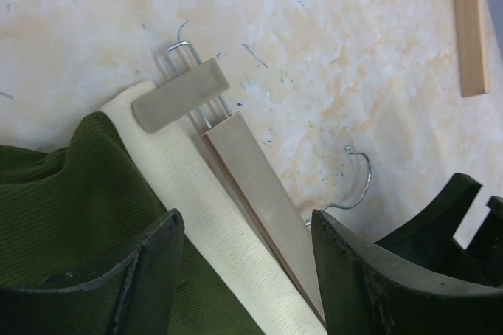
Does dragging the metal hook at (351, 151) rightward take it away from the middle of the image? yes
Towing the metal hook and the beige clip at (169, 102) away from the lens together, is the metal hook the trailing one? no
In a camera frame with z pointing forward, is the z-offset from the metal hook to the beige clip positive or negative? negative
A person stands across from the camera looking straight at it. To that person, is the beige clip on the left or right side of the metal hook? right
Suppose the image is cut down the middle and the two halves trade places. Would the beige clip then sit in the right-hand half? yes
